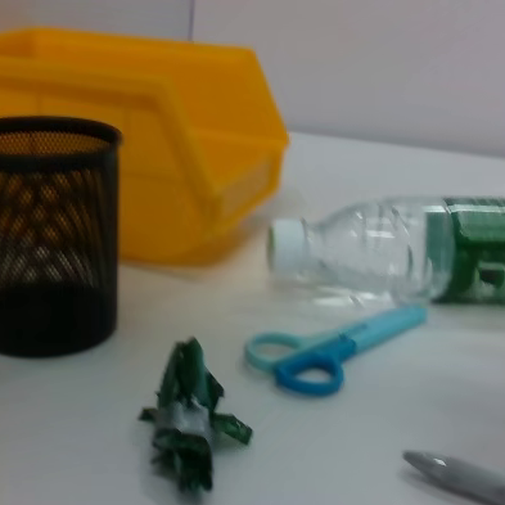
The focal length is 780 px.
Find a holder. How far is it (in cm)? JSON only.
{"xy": [36, 231], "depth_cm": 35.7}
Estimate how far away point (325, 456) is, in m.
0.32
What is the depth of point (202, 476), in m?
0.29
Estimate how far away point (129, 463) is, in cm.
31.0
